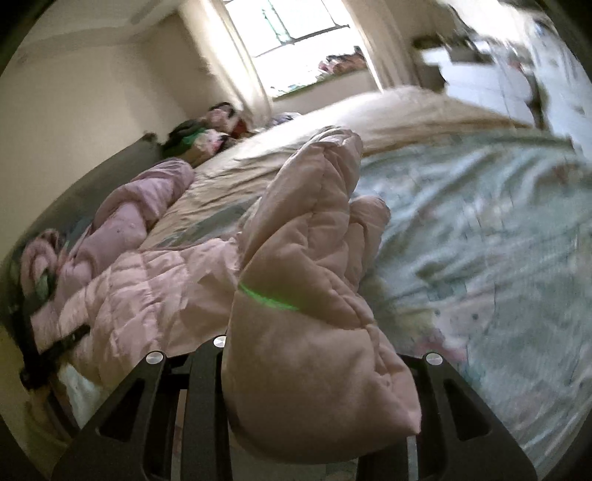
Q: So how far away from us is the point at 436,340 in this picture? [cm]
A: I'd estimate 15.5 centimetres.
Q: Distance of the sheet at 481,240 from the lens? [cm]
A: I'd estimate 19.6 centimetres.
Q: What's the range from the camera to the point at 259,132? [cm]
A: Close to 219.0 centimetres.
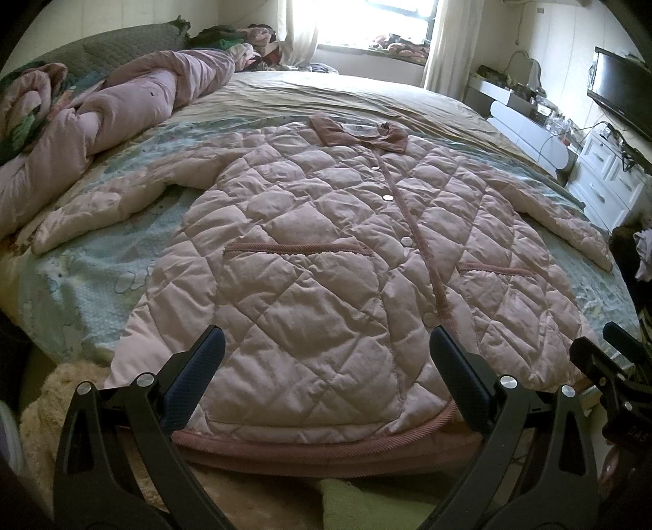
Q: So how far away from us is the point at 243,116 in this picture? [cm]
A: I'd estimate 64.4 centimetres.
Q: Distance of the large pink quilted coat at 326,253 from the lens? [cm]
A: I'd estimate 23.5 centimetres.
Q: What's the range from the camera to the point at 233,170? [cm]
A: Close to 36.0 centimetres.
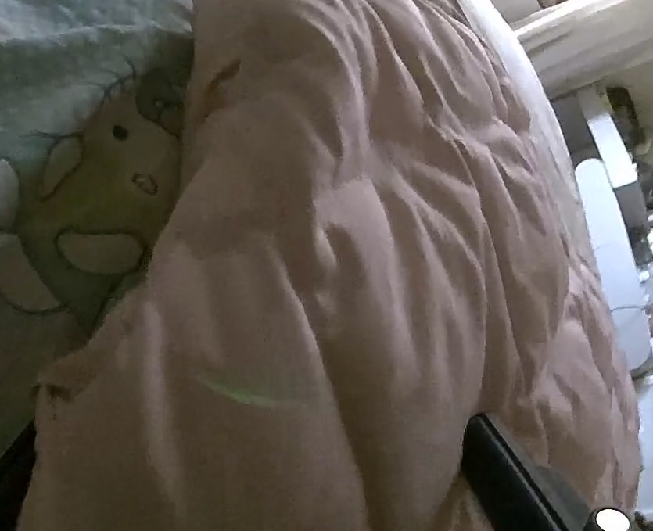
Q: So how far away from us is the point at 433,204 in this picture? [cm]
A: I'd estimate 10.5 centimetres.
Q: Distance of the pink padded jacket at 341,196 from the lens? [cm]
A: I'd estimate 8.5 centimetres.
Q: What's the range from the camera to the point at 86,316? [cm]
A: Close to 12.2 centimetres.
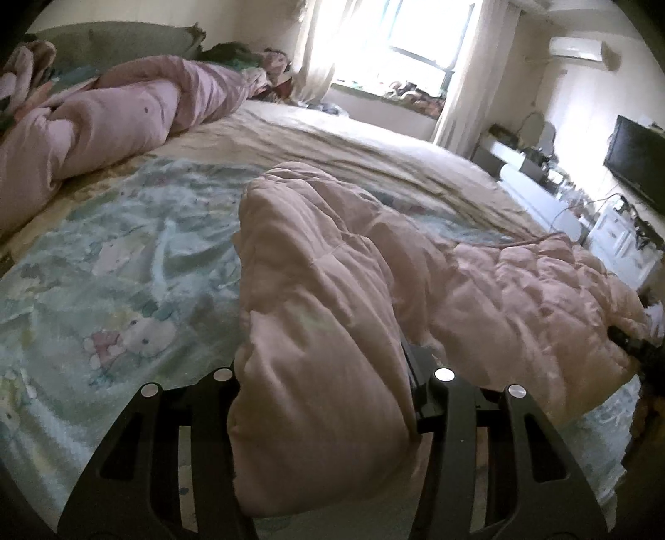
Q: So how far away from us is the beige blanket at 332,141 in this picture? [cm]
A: I'd estimate 85.4 centimetres.
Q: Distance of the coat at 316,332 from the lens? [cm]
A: I'd estimate 8.2 centimetres.
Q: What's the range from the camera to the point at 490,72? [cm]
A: Close to 173.9 centimetres.
